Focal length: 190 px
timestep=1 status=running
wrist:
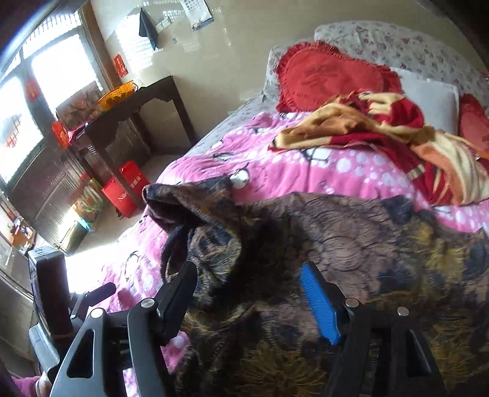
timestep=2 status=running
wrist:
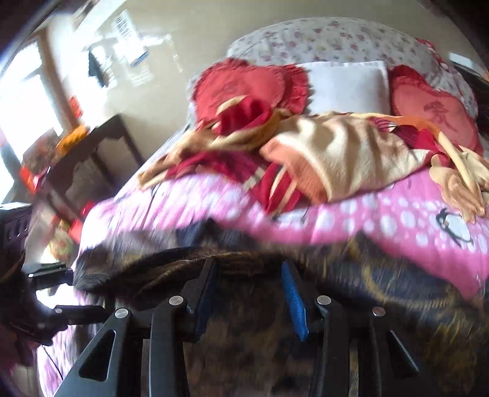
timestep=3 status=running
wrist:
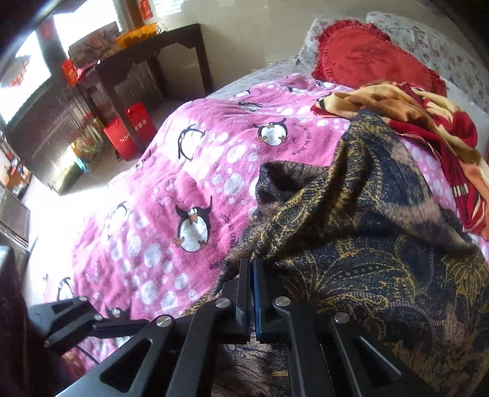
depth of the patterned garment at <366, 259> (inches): 4.1
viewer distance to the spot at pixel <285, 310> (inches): 2.7
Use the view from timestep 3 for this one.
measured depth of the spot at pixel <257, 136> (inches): 7.4
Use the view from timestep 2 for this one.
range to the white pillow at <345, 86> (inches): 14.8
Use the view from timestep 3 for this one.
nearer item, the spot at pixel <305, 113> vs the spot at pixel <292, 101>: spot at pixel <305, 113>
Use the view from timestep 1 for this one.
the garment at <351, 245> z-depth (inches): 5.7
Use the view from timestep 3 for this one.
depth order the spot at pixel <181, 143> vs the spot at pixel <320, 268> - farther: spot at pixel <181, 143>
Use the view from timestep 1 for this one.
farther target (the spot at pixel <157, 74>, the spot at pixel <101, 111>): spot at pixel <157, 74>
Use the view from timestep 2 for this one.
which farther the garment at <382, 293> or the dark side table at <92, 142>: dark side table
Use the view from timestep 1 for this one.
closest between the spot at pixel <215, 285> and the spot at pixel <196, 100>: spot at pixel <215, 285>
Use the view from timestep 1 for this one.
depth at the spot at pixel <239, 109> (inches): 26.9
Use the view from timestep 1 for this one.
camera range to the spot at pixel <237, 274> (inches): 7.0
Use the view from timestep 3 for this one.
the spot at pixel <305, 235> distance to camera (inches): 4.4
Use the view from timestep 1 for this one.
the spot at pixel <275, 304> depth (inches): 6.5
